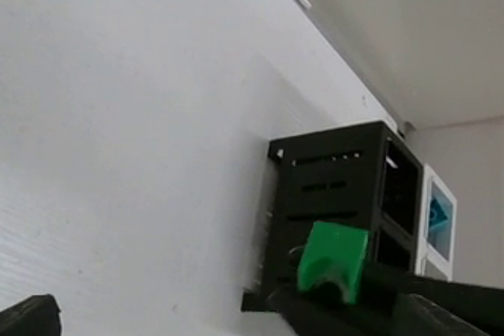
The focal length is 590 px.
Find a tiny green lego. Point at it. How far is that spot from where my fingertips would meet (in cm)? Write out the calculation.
Where the fingertips would meet: at (221, 307), depth ≈ 14.9 cm
Tiny green lego: at (336, 248), depth ≈ 16.7 cm
Forward = object depth − fingertip depth = 16.7 − 14.9 = 1.8 cm
Right of the fingertips ≈ 3.2 cm
Down from the fingertips ≈ -1.5 cm
Distance = √(forward² + right² + down²) = √(1.8² + 3.2² + (-1.5)²) = 4.0 cm
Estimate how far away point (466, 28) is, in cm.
73.9
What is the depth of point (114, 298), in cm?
46.0
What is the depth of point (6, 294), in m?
0.39
